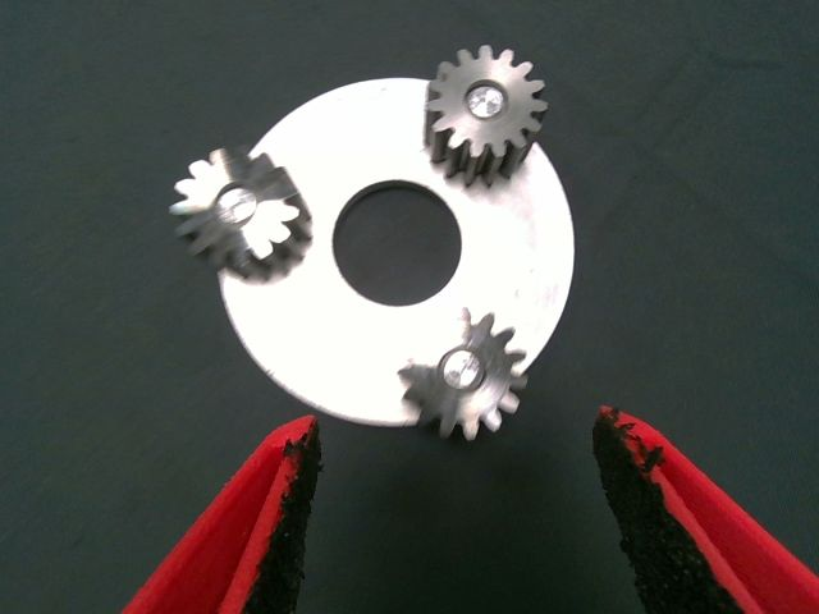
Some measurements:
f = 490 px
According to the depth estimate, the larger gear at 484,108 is 17.5 centimeters from the camera.
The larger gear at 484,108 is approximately 4.2 centimeters in width.
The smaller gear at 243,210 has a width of 4.3 centimeters.
